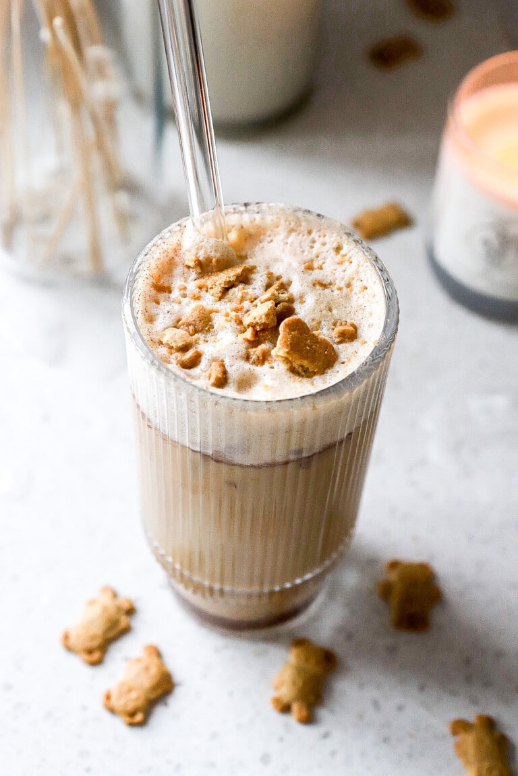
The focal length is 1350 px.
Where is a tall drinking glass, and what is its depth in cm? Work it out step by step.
Position in the image: (253, 468)
Edge pixels: (235, 626), (287, 210)
Size in the image = sqrt((287 - 235)^2 + (626 - 210)^2) = 419 px
Real size ≈ 11.9 cm
Depth = focal length * real size / size in the image = 1350 * 11.9 / 419 = 38.3 cm
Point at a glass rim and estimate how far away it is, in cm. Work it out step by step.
Position in the image: (285, 402)
Edge pixels: (122, 313), (396, 322)
Size in the image = sqrt((396 - 122)^2 + (322 - 313)^2) = 274 px
Real size ≈ 7.4 cm
Depth = focal length * real size / size in the image = 1350 * 7.4 / 274 = 36.5 cm
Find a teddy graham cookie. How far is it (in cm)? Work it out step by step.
Position in the image: (302, 679)
Edge pixels: (290, 710), (315, 644)
Size in the image = sqrt((315 - 290)^2 + (710 - 644)^2) = 71 px
Real size ≈ 2.3 cm
Depth = focal length * real size / size in the image = 1350 * 2.3 / 71 = 43.7 cm
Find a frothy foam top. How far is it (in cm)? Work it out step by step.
Position in the image: (231, 310)
Edge pixels: (136, 308), (383, 294)
Size in the image = sqrt((383 - 136)^2 + (308 - 294)^2) = 247 px
Real size ≈ 6.9 cm
Depth = focal length * real size / size in the image = 1350 * 6.9 / 247 = 37.7 cm
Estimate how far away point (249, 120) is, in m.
0.620
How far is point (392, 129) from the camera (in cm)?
64.3
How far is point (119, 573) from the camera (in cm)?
46.7
